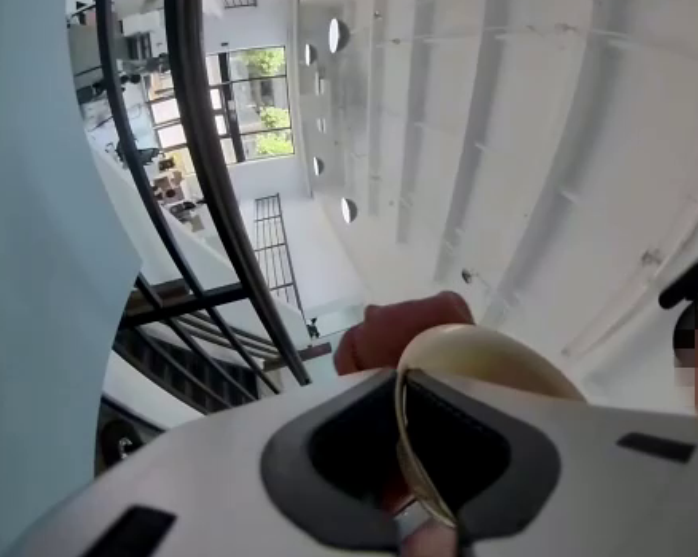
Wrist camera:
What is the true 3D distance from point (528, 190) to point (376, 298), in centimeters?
around 341 cm
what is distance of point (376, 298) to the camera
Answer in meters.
around 4.89 m
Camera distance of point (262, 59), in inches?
around 198 in
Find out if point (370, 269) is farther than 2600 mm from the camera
yes
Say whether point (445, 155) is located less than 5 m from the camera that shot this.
yes
